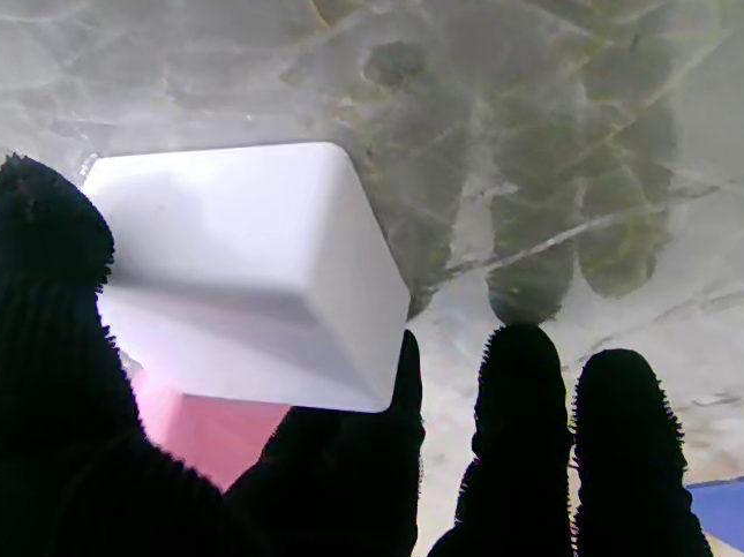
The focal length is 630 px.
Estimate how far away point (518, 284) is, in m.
0.139
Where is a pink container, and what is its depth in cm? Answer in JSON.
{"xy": [203, 430], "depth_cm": 19.9}
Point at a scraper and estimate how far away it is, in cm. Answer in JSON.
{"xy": [248, 270], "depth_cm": 9.8}
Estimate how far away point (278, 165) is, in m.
0.113
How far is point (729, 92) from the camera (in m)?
0.086
